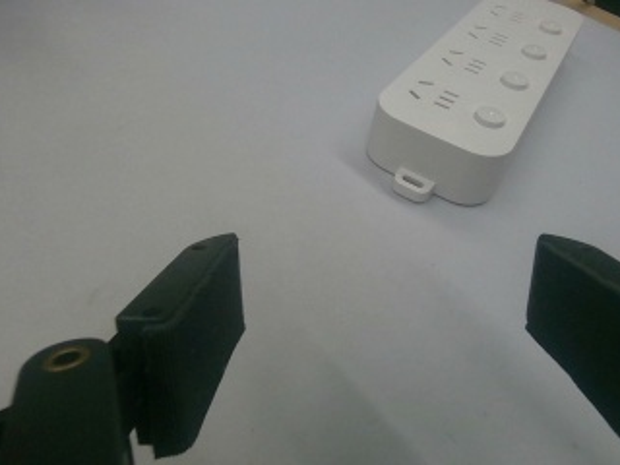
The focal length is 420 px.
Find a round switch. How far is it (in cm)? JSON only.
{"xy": [489, 115], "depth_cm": 19.5}
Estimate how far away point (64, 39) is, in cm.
25.8
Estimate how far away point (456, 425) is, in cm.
13.7
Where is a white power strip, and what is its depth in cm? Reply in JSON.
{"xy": [460, 101], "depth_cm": 20.2}
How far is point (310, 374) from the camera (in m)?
0.142
